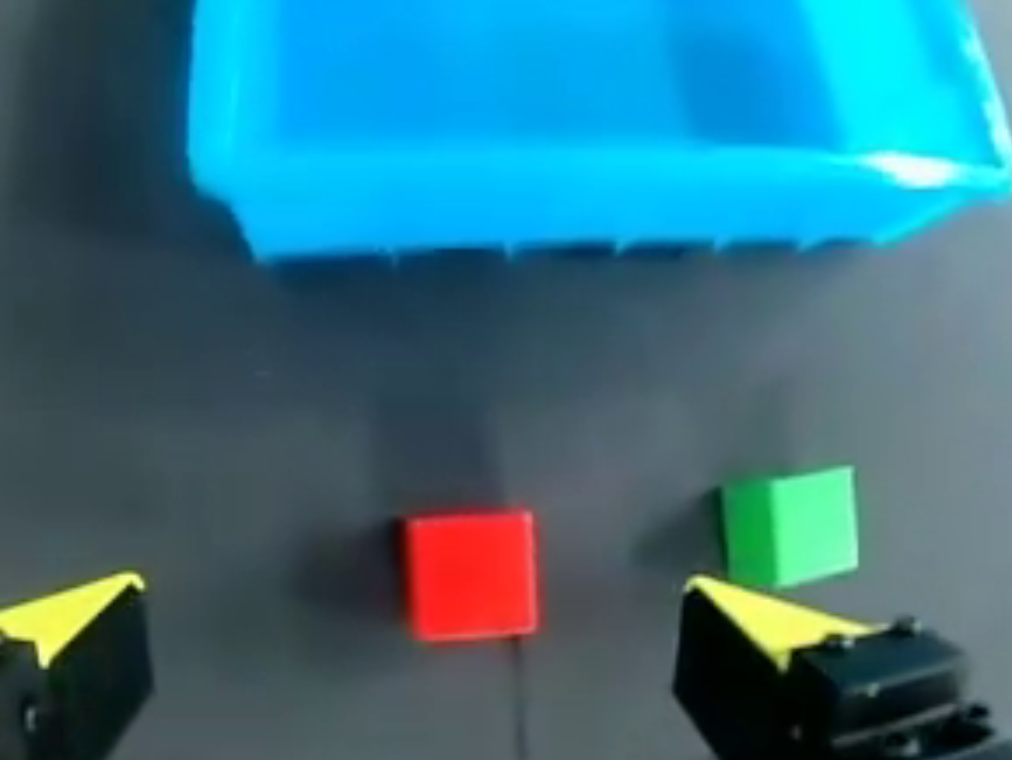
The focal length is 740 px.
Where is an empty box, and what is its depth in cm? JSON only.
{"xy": [576, 1], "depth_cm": 23.8}
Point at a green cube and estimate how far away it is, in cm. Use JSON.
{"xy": [789, 520], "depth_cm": 17.4}
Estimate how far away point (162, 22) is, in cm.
23.2
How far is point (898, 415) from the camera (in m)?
0.213
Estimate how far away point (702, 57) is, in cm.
23.7
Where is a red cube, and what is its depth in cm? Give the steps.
Location: (467, 576)
Endpoints: (407, 576), (537, 576)
Apparent span = 537 - 407 = 130 px
Actual span: about 3.1 cm
Distance = focal length * actual span / apparent span = 740 * 3.1 / 130 = 17.6 cm
